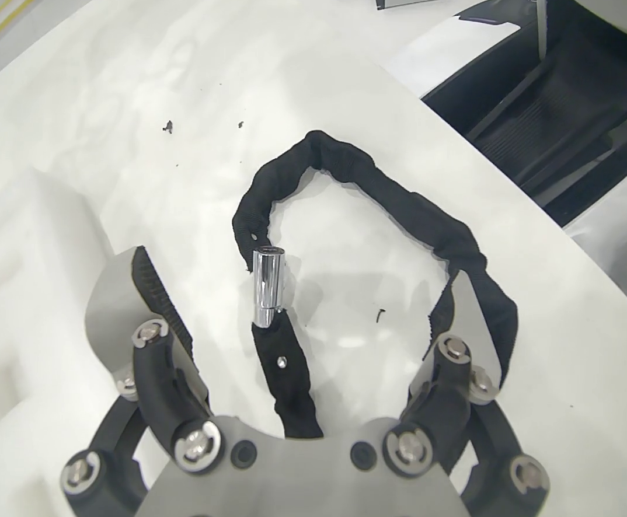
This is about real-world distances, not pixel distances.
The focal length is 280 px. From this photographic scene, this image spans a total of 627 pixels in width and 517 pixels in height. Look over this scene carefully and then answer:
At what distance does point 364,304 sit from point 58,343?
209mm

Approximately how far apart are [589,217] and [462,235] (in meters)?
0.377

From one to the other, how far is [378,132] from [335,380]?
18.8cm

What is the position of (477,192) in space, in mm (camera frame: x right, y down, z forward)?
(116, -47, 196)

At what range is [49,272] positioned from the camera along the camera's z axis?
0.194 m

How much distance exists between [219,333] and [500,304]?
7.07 inches

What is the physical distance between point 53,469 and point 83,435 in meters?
0.036

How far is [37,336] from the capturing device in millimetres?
183

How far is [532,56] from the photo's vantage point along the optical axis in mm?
489

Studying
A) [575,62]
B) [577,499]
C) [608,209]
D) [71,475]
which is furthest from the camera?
[575,62]

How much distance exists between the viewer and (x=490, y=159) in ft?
1.733

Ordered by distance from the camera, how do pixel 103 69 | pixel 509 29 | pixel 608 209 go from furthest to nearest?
pixel 509 29, pixel 608 209, pixel 103 69

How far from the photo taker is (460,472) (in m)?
0.154

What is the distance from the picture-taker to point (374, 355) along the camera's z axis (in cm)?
17.8

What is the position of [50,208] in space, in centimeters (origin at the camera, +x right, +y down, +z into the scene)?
(-21.1, -4.0, 20.9)

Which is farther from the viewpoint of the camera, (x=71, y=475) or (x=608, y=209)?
(x=608, y=209)

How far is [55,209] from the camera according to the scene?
212 mm

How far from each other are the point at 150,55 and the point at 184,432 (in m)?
0.388

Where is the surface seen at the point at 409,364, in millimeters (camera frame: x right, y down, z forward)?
(60, 66, 173)

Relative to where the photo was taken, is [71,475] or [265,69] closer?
[71,475]

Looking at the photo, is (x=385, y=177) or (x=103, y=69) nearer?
(x=385, y=177)

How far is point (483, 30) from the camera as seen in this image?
19.75 inches

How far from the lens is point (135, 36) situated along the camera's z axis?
0.311m
